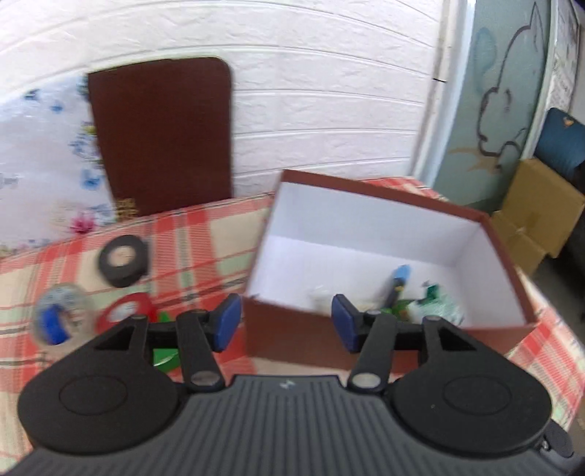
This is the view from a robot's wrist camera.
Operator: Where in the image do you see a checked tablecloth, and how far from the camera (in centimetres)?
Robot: (204, 234), 36.9 centimeters
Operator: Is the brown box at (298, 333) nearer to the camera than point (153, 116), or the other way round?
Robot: The closer one is the brown box at (298, 333).
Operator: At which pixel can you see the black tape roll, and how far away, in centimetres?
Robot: (122, 260), 30.3 centimeters
